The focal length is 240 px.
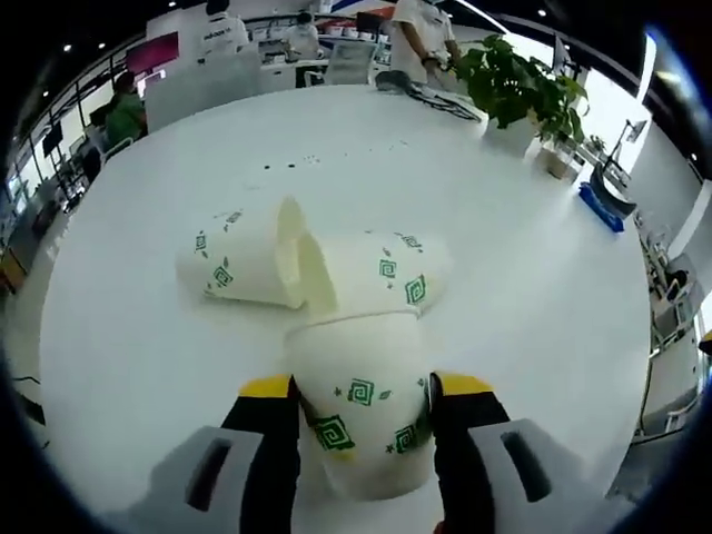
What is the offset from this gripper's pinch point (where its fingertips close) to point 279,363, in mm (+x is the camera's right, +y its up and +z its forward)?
(-51, -12, 15)

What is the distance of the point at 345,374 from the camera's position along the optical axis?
8.0 cm

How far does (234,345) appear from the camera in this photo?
0.142 m

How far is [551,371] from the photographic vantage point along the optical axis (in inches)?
5.72

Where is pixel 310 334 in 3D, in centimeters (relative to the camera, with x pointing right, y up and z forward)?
(-2.0, -2.7, 9.0)

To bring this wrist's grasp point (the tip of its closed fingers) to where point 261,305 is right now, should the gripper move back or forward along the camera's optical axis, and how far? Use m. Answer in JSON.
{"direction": "forward", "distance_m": 0.039}

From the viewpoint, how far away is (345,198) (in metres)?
0.247

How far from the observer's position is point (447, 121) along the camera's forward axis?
50.8 cm

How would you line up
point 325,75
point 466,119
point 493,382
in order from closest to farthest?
point 493,382 < point 466,119 < point 325,75

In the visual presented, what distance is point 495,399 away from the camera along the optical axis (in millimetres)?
70

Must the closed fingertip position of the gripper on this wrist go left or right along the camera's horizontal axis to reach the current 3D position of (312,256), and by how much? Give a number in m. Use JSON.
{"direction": "left", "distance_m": 0.021}

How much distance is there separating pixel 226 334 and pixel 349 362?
0.114 m

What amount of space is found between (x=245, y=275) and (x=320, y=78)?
2.265 m

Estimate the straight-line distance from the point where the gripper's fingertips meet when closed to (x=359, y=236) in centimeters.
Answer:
6.7

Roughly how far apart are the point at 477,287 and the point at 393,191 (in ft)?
0.471

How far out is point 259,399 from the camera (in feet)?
0.253

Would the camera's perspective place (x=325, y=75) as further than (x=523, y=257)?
Yes

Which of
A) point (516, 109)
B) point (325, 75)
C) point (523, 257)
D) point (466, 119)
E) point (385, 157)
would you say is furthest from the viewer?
point (325, 75)

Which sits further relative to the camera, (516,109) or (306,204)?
(516,109)

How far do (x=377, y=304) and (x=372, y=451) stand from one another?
0.063m

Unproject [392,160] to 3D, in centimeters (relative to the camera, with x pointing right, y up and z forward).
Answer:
(4.3, 15.4, 31.3)

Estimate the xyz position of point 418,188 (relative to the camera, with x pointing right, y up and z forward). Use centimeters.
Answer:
(7.0, 9.8, 27.4)

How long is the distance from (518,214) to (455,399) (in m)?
0.306

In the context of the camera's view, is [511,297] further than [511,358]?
Yes

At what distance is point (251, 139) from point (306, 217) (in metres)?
0.250

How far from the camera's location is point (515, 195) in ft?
1.017

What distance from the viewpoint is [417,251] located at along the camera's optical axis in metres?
0.132
